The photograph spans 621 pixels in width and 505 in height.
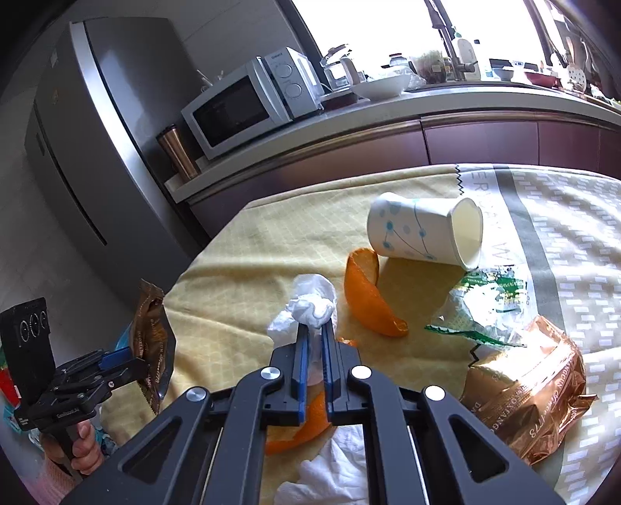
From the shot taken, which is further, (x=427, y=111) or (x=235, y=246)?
(x=427, y=111)

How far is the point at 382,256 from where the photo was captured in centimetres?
20.2

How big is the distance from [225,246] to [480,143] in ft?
1.917

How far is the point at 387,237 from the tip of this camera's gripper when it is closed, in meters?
0.085

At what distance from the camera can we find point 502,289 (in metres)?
0.103

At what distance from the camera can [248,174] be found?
58.1 cm

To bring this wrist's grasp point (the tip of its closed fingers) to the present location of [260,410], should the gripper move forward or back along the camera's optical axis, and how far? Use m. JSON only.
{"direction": "back", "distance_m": 0.068}

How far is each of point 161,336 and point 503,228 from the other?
12.15 inches

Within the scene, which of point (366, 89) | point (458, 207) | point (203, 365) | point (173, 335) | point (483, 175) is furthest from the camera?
point (366, 89)

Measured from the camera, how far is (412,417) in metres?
0.062

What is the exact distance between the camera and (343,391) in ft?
0.237

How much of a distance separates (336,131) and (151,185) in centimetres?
58.0

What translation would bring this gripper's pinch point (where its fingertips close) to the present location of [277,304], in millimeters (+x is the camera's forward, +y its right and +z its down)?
(82, -32, -5)

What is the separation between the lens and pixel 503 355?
0.283 feet

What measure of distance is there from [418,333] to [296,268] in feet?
0.434

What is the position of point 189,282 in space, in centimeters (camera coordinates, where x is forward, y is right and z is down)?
(31.0, -17.7, 1.9)

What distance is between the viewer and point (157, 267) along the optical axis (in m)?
0.801

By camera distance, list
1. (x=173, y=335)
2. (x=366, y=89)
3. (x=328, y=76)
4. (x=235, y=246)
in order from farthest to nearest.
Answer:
(x=328, y=76) → (x=366, y=89) → (x=235, y=246) → (x=173, y=335)

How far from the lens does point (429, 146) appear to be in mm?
443

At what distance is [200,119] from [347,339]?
873mm

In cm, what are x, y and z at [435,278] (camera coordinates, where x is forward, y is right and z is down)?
(16.4, 9.3, 0.7)

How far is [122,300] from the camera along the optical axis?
1.138 m

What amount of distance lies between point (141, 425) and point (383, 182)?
40.6 centimetres

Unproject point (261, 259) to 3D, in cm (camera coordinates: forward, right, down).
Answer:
(27.0, -5.9, -1.1)

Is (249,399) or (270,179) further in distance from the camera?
(270,179)

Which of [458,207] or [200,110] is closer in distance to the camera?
[458,207]

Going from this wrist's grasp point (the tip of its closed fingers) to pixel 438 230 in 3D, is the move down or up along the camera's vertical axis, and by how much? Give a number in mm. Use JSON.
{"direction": "up", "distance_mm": 58}
